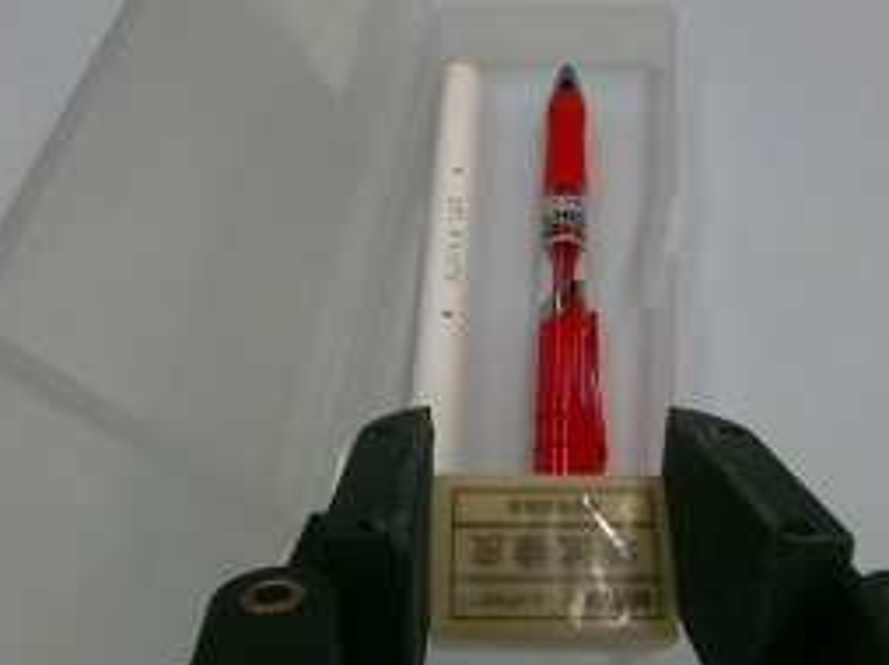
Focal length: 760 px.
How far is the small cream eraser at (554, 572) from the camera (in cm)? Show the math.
Physical size ≈ 2.3 cm
Edge pixels: (554, 477), (554, 645)
Size in pixels = 645 − 477 = 168 px
Depth = focal length × physical size / size in pixels = 760 × 2.3 / 168 = 10.4 cm
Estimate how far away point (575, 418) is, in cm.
17.0
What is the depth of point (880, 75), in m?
0.23
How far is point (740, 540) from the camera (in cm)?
8.0
